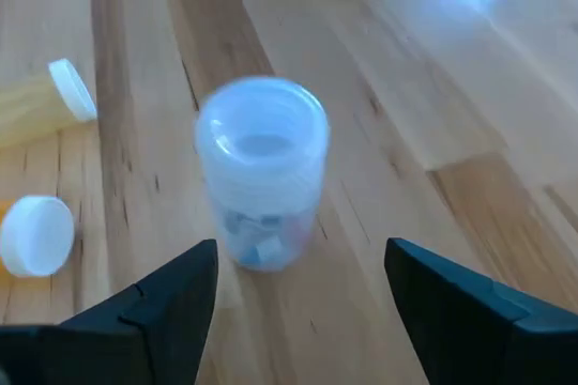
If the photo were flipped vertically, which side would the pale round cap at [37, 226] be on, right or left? Left
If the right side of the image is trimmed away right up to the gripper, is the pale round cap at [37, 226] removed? No
